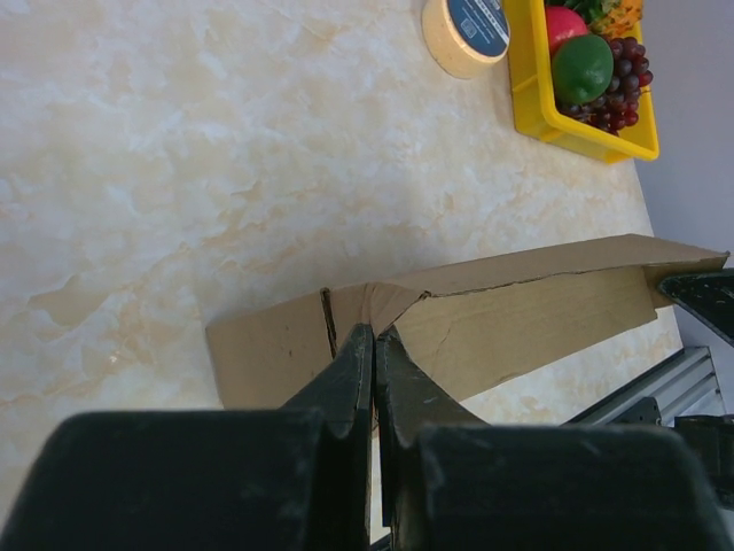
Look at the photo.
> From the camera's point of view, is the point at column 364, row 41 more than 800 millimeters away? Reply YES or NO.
NO
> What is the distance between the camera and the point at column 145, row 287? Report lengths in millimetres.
309 millimeters
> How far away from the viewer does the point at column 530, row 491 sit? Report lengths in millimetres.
30 millimeters
